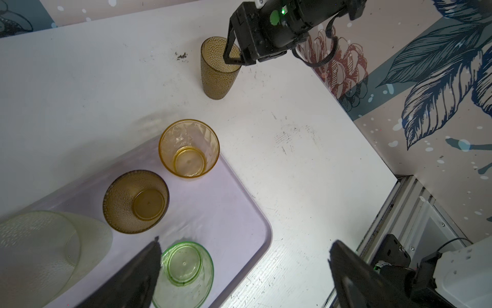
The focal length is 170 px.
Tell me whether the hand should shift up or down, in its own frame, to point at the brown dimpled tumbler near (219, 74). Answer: It's up in the gripper's frame.
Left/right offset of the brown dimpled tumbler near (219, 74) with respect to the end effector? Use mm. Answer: That's 41 mm left.
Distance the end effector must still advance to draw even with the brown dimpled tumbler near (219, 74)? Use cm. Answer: The brown dimpled tumbler near (219, 74): 26.7 cm.
